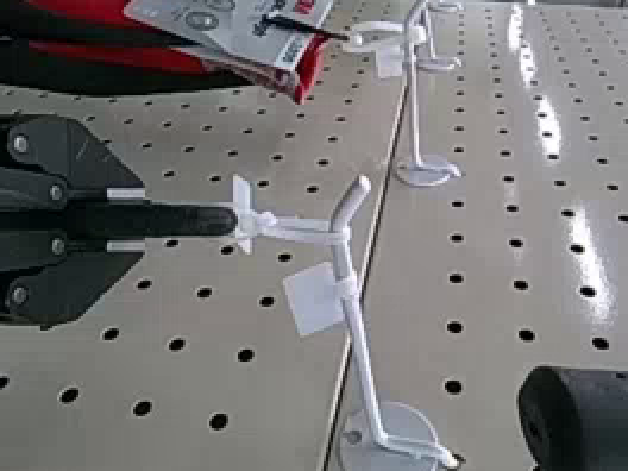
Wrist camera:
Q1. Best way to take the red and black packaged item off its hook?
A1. Slide it off the hook's open end

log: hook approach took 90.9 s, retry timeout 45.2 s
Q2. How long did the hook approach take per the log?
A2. 90.9 s

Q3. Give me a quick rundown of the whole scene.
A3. A light pegboard panel fills the view, with white hooks mounted on it. A red and black item with a printed tag hangs from one hook, and a black gripper-like tool reaches in from the left beside the nearest hook. Part of a dark cylindrical object shows at the lower right.

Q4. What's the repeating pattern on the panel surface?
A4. It has rows of small dark round holes.

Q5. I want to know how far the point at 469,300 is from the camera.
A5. 8.7 in or so.

